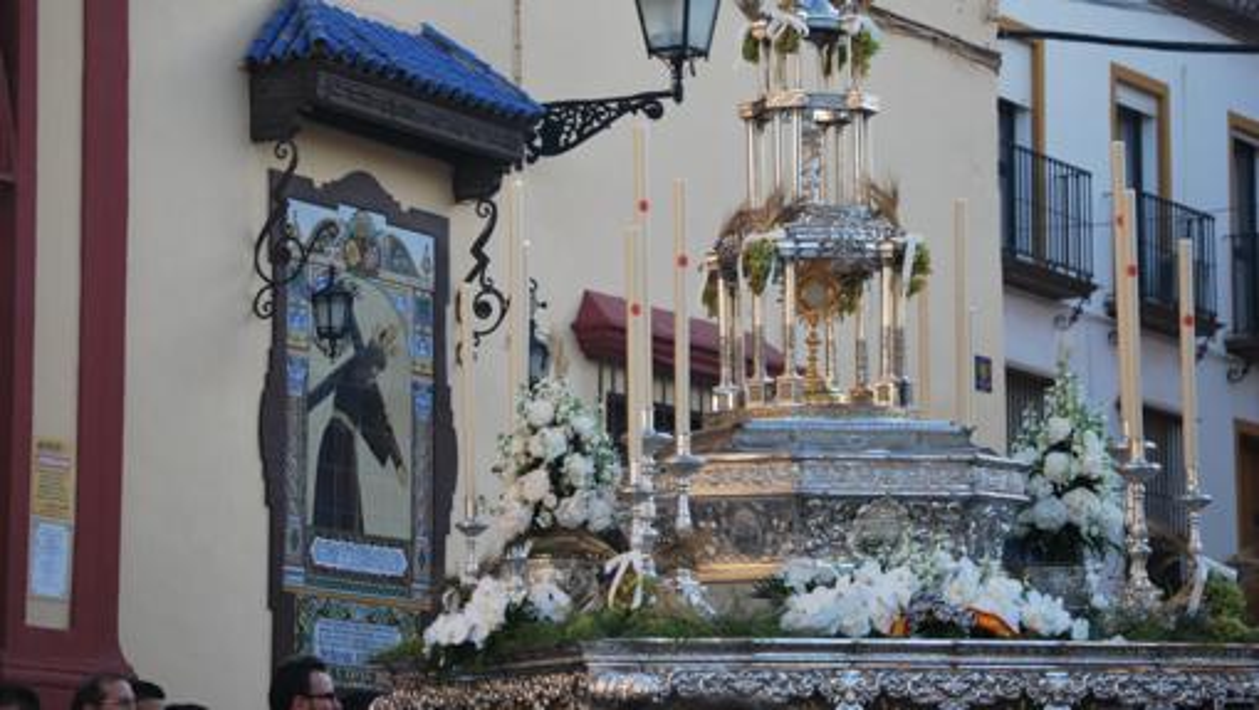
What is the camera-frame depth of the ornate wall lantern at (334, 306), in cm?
1560.2
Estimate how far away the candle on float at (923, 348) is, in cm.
1044.5
